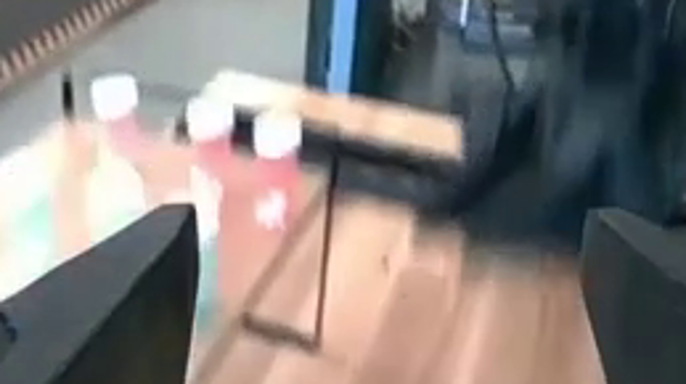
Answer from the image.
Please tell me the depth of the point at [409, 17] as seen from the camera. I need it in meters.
around 2.913 meters
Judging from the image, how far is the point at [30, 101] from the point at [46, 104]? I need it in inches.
around 2.2 inches
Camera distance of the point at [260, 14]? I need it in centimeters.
around 340.1 centimeters
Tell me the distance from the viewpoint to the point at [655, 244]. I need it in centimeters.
around 9.5 centimeters
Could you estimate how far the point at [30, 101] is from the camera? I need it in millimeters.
around 2692 millimeters
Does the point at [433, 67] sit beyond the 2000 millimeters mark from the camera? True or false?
true
